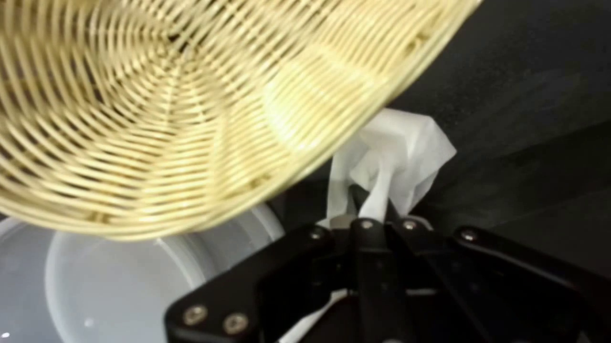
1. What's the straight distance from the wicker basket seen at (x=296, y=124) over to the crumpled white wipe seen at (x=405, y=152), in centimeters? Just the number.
5.0
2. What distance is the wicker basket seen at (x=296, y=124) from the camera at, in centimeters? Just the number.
13.2
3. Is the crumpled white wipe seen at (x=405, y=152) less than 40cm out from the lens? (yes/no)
yes
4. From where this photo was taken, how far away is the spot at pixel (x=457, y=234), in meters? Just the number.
0.121
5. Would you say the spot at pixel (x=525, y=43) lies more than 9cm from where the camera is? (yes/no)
yes
